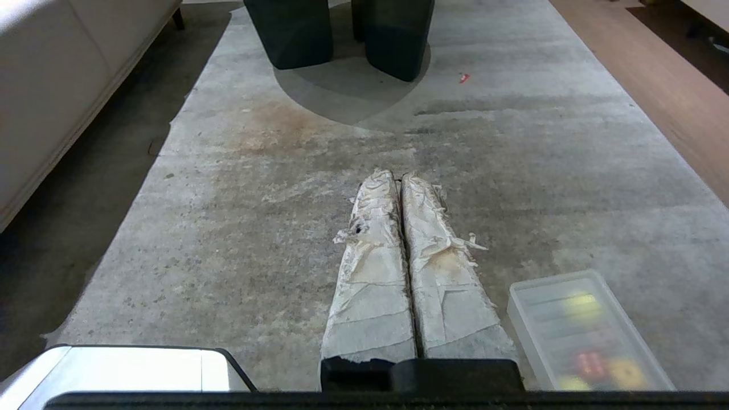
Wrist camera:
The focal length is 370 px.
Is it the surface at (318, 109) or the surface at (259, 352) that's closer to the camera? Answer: the surface at (259, 352)
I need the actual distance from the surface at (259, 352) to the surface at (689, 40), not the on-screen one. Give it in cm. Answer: 190 cm
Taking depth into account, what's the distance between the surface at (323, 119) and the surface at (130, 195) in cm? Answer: 60 cm
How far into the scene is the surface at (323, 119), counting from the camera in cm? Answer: 118 cm
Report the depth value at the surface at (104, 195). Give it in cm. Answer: 103 cm
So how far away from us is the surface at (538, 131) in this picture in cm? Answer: 109 cm
